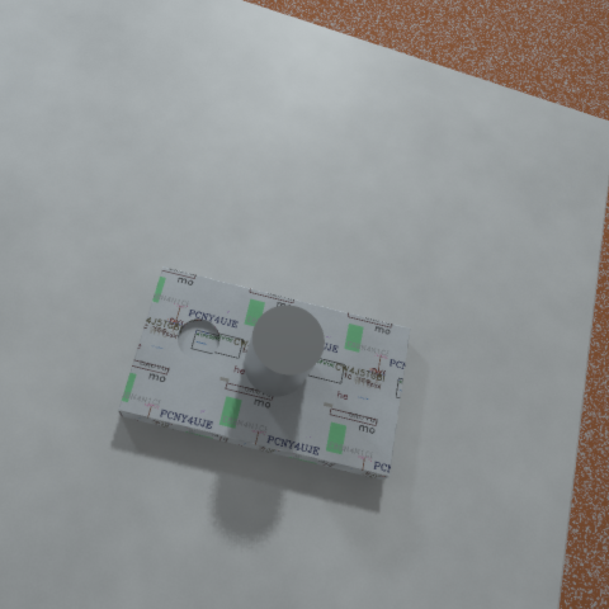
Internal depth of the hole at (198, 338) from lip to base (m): 0.003 metres
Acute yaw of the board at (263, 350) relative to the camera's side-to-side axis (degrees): 11 deg
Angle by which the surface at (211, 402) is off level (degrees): 0 deg
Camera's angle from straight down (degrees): 23 deg
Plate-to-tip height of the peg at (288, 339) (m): 0.041 metres
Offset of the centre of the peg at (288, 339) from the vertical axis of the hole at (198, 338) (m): 0.041 metres
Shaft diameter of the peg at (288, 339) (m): 0.033 metres
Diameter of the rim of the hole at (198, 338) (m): 0.021 metres
